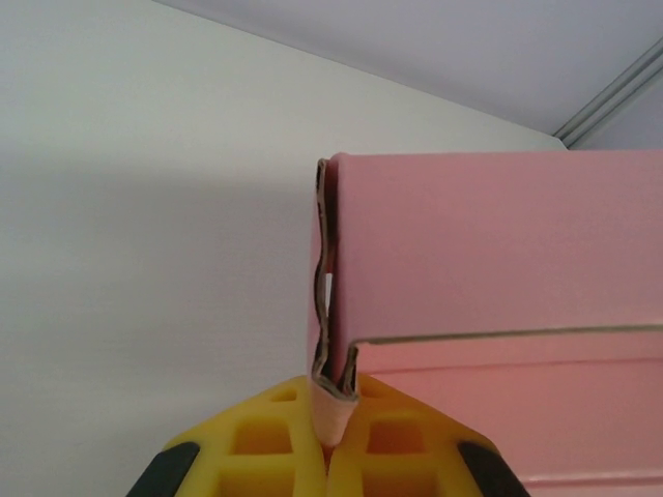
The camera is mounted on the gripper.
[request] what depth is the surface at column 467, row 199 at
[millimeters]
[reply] 84 millimeters
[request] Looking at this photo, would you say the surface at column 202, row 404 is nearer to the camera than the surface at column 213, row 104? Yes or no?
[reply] yes
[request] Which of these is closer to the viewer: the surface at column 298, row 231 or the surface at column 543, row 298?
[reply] the surface at column 543, row 298
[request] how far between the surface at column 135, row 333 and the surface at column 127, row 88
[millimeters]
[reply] 199 millimeters
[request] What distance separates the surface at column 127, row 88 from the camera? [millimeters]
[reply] 306 millimeters
